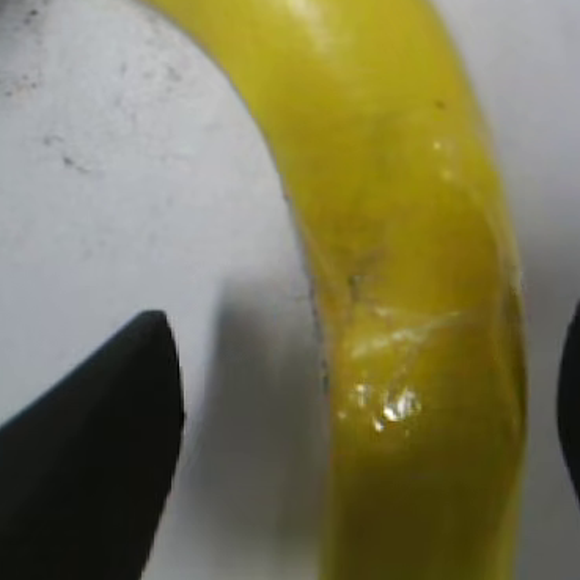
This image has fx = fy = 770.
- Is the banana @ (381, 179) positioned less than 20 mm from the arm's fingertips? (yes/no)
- no
